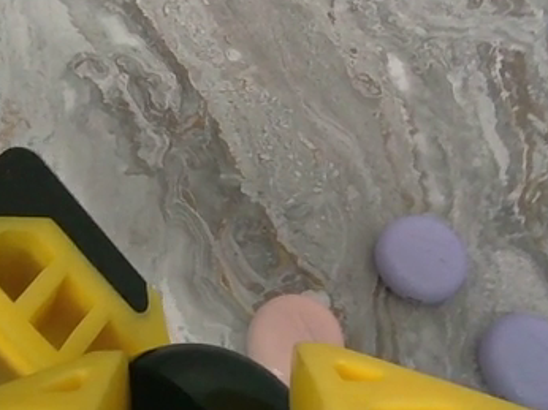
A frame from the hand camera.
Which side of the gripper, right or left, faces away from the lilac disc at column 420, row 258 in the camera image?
Left

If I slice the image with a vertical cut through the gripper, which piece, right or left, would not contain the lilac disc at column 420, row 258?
Left

